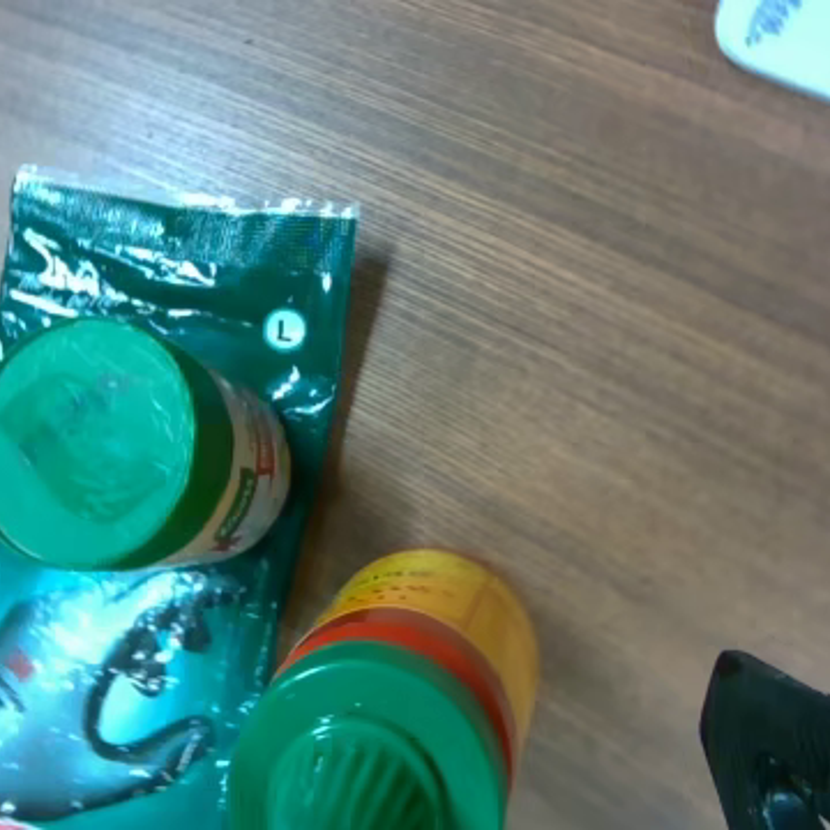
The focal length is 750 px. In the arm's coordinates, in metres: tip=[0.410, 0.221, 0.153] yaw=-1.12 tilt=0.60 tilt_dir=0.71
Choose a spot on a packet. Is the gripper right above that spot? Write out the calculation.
Packet: at (127, 655)
Where the gripper would land: (357, 668)
Error right in the image ~ -0.103 m
Error up in the image ~ -0.025 m
Image right, in the arm's axes = (cos(yaw), sin(yaw)) = (cos(-1.12), sin(-1.12)) = (0.436, -0.900)
Image up, in the arm's axes = (-sin(yaw), cos(yaw)) = (0.900, 0.436)
Move = error right * image right + error up * image up = -0.103 * (0.436, -0.900) + (-0.025) * (0.900, 0.436) = (-0.067, 0.082) m
Target = tip + move = (0.410, 0.221) + (-0.067, 0.082) = (0.343, 0.303) m
Distance to move = sqrt((-0.067)**2 + 0.082**2) = 0.106 m
Lined up (within 0.02 m)? 0.106 >= 0.02, so no
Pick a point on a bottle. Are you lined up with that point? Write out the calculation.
Bottle: at (127, 450)
Where the gripper would land: (357, 668)
Error right in the image ~ -0.068 m
Error up in the image ~ 0.038 m
Image right, in the arm's axes = (cos(yaw), sin(yaw)) = (cos(-1.12), sin(-1.12)) = (0.436, -0.900)
Image up, in the arm's axes = (-sin(yaw), cos(yaw)) = (0.900, 0.436)
Move = error right * image right + error up * image up = -0.068 * (0.436, -0.900) + 0.038 * (0.900, 0.436) = (0.005, 0.078) m
Target = tip + move = (0.410, 0.221) + (0.005, 0.078) = (0.415, 0.299) m
Distance to move = sqrt(0.005**2 + 0.078**2) = 0.078 m
Lined up (within 0.02 m)? 0.078 >= 0.02, so no
